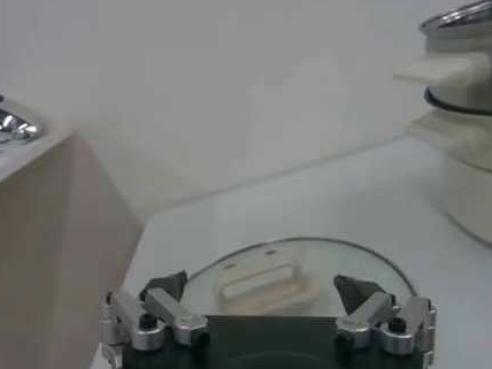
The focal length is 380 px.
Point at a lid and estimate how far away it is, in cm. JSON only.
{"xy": [270, 279], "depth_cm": 35.5}
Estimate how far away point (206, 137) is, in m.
0.68
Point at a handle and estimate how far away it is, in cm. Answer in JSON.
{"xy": [461, 69], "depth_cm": 30.0}
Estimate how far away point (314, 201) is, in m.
0.58
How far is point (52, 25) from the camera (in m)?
0.60
